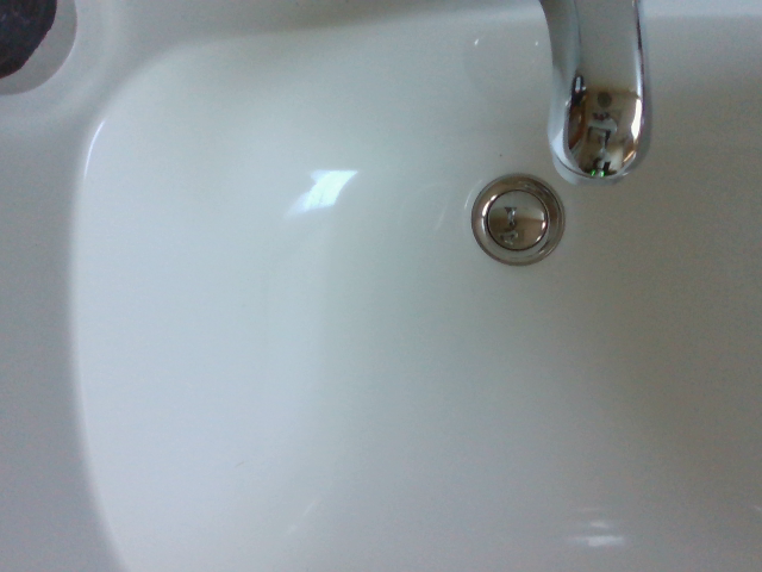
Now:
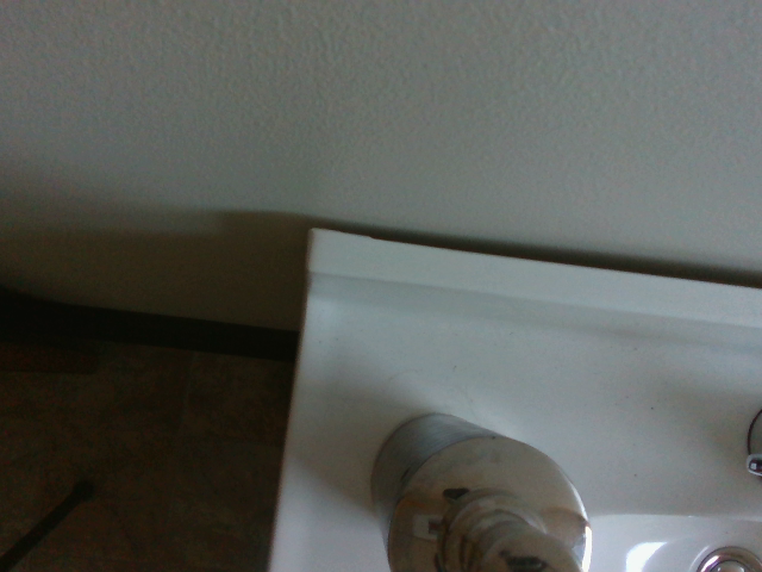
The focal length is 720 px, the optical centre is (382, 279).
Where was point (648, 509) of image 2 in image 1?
[264, 32]
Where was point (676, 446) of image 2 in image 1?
out of view
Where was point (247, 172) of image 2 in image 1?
out of view
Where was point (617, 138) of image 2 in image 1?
out of view
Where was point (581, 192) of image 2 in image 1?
out of view
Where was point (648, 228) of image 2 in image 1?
out of view
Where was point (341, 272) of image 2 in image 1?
out of view
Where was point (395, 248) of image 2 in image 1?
out of view
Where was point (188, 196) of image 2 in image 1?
out of view
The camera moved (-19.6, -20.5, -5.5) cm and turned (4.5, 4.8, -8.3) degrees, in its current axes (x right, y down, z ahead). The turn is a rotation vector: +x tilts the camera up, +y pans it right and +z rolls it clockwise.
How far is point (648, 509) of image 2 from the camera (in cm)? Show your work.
Match in image 1: (264, 32)
Lens distortion: small
Without the rotation = (264, 32) rotated by (-4.5, -4.8, 8.3) degrees = (238, 72)
Disparity in y = 72 - 509 = -437 px
Pixels from centre = 72 - 279 = -207 px
Depth = (focal length · move down - pixels from centre · move ahead) / disparity = (720 · (-20.5) - (-207) · (-5.5)) / (-437) = (-14760 - 1138.5) / (-437) = -15898.5 / (-437) = 36.4 cm
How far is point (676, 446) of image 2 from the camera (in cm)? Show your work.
Match in image 1: out of view, so can't triangulate
Depth ≈ 36.8 cm
